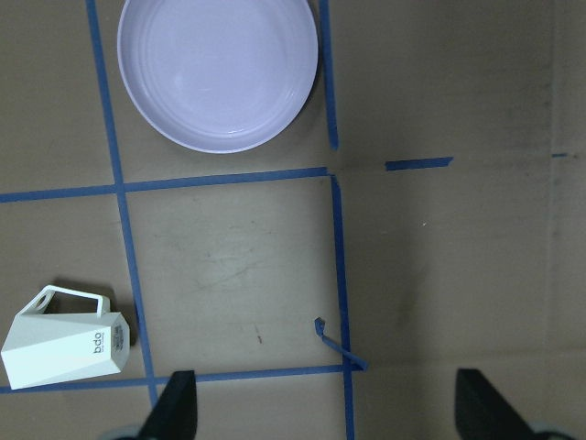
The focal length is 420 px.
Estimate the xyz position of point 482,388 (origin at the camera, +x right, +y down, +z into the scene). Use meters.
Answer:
(0.057, 0.052, 0.130)

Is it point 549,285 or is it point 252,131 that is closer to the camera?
point 252,131

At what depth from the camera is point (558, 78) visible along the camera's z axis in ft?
1.466

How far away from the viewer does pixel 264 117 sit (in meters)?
0.449

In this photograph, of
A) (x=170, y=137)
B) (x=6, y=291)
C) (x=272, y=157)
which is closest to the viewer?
(x=170, y=137)

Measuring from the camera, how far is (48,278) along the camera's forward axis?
0.493m

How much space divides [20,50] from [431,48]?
431 mm

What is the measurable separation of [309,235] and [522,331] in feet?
0.919

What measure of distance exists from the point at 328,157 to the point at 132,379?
35.8 cm

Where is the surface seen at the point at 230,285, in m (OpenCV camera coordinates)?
(-0.078, 0.077, 0.494)

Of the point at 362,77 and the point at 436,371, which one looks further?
the point at 436,371

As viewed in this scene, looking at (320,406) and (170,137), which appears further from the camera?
(320,406)

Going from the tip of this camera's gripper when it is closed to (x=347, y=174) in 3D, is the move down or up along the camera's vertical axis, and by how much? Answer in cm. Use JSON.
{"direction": "up", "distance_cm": 10.8}

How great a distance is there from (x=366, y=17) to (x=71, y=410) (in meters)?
0.577

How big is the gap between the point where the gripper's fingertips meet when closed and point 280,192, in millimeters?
325

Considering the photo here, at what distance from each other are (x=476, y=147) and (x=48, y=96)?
1.527 ft

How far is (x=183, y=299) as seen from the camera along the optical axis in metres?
0.497

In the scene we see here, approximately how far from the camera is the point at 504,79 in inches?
17.61

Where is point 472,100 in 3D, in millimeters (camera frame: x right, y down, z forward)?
(187, -127, 452)

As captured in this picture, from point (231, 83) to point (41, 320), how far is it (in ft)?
1.062

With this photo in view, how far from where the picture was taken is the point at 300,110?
454 millimetres

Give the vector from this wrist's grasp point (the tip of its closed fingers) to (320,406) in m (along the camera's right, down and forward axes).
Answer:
(0.017, 0.174, 0.365)

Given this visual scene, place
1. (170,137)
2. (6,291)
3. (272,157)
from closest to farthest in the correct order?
(170,137)
(272,157)
(6,291)

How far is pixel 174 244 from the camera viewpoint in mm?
484

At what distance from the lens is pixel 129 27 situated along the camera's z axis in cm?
42.0

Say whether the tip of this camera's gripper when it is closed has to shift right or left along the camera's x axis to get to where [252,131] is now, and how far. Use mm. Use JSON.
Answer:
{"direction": "left", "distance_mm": 59}

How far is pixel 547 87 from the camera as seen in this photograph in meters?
0.449
